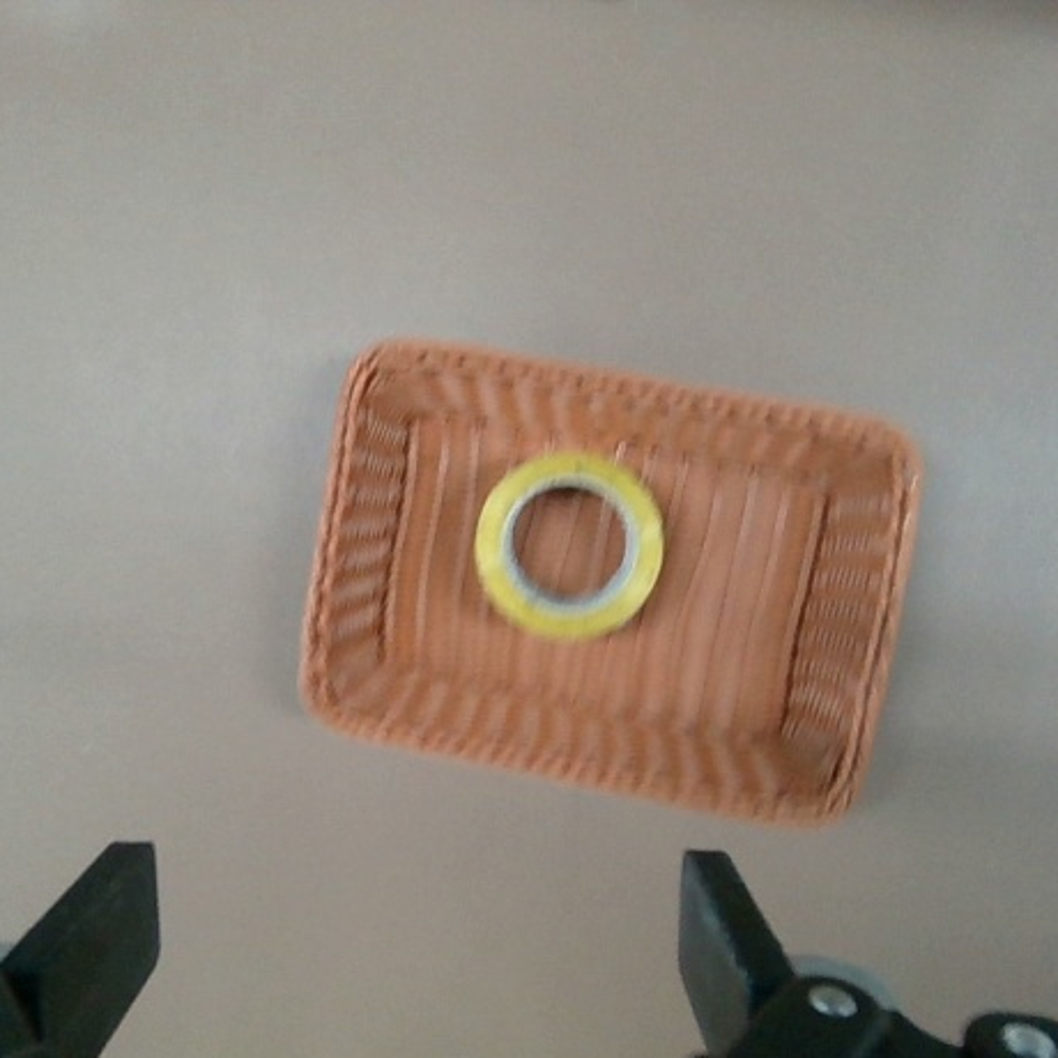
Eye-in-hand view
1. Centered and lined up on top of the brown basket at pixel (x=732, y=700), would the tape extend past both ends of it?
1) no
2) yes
1
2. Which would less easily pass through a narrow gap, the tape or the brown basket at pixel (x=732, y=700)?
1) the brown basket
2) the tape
1
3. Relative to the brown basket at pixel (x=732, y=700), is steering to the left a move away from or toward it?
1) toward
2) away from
2
